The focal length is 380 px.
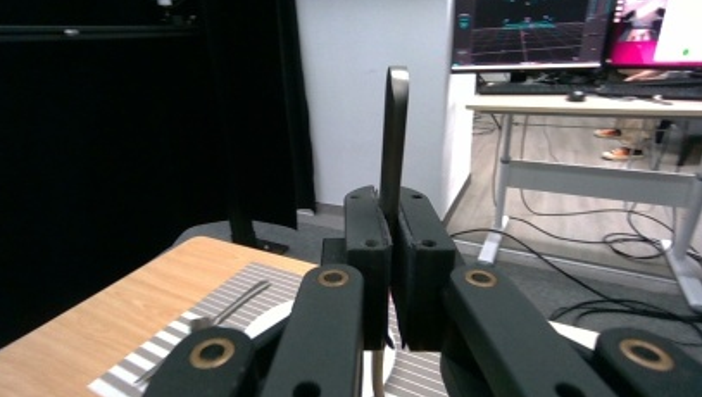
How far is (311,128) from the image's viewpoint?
6.756 ft

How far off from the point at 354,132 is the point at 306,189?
1.642 ft

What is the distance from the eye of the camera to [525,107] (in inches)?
55.46

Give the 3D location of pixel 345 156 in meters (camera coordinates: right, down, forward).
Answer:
(-0.028, -0.231, 2.052)

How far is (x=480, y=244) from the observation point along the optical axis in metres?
1.897

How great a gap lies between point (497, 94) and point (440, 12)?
0.419 metres

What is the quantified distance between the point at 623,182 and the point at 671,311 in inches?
22.09

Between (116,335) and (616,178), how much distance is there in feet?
6.324

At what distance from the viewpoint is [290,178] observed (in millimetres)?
1714

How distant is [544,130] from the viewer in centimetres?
369.7

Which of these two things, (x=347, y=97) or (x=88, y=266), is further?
(x=347, y=97)

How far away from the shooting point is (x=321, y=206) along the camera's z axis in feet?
7.481

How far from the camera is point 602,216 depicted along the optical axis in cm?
207.5

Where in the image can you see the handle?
[394, 126]

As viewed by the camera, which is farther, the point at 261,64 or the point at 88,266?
the point at 261,64

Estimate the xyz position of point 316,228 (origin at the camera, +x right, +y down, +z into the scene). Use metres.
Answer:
(-0.201, 0.176, 2.195)

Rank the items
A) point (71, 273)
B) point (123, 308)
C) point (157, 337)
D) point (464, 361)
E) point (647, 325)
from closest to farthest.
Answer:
point (464, 361) → point (157, 337) → point (123, 308) → point (71, 273) → point (647, 325)

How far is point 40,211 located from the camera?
110.8 cm
